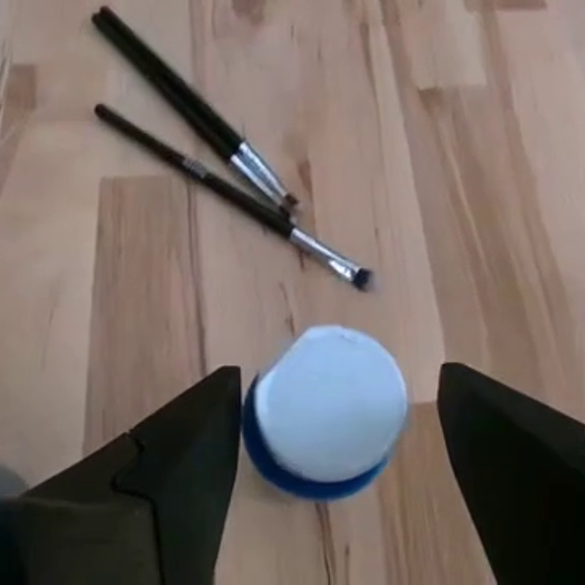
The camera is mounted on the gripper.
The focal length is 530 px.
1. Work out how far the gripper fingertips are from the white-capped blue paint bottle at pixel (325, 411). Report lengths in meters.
Roughly 0.021 m
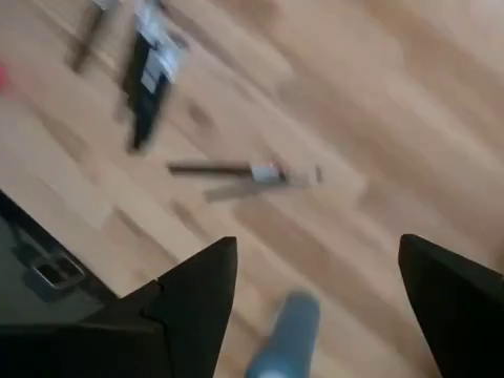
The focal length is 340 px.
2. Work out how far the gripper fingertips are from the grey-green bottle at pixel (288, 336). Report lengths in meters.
Roughly 0.213 m
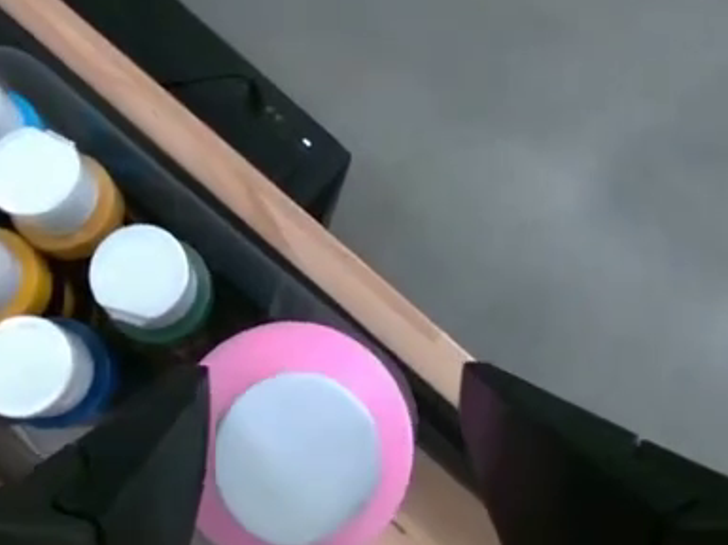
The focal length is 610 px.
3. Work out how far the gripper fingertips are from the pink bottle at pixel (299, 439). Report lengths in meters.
Roughly 0.017 m
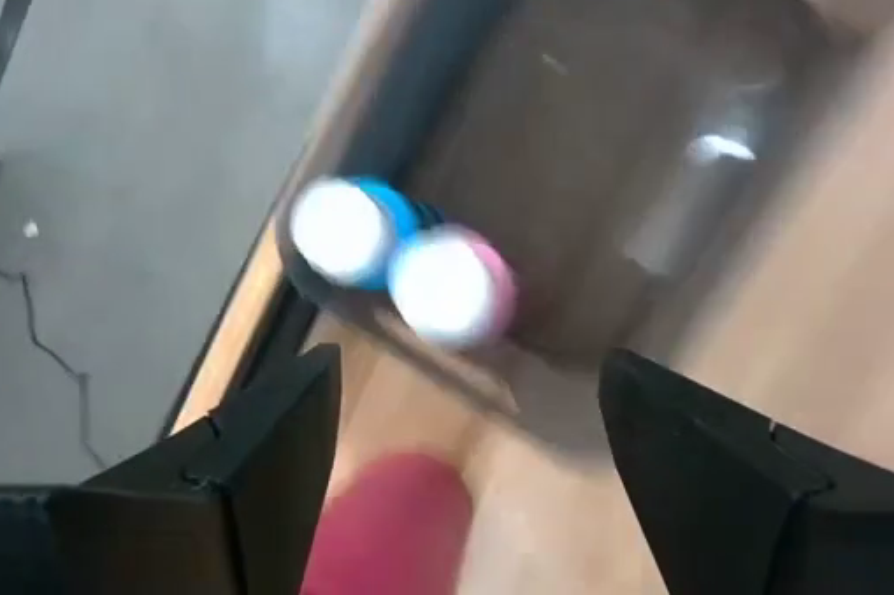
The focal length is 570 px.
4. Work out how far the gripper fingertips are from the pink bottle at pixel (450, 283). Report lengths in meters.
Roughly 0.046 m
